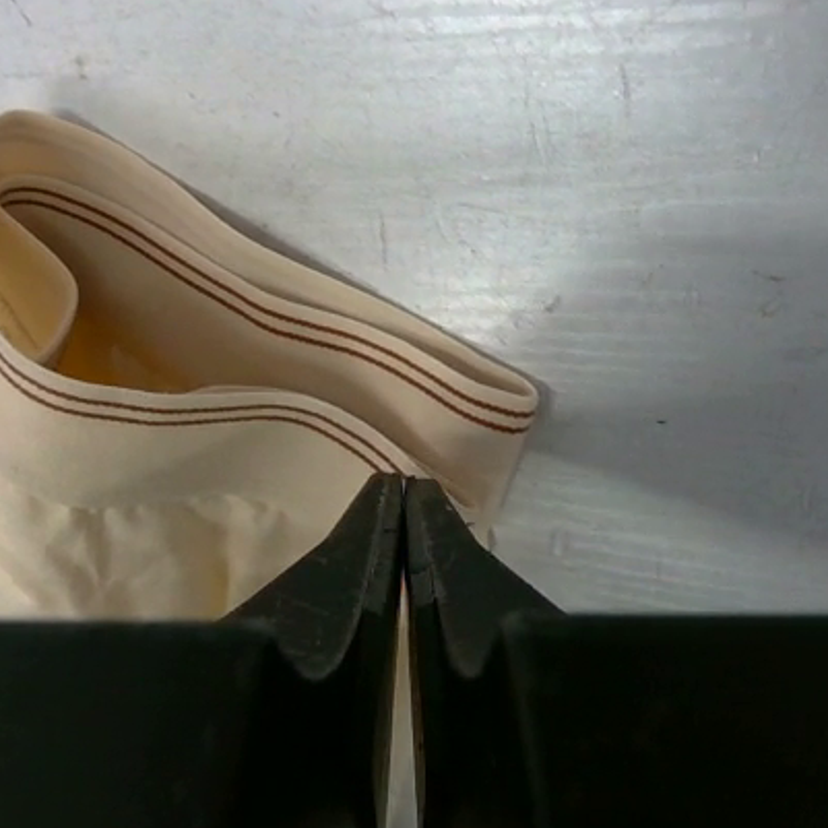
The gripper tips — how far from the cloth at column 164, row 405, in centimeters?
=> Approx. 4.7 centimeters.
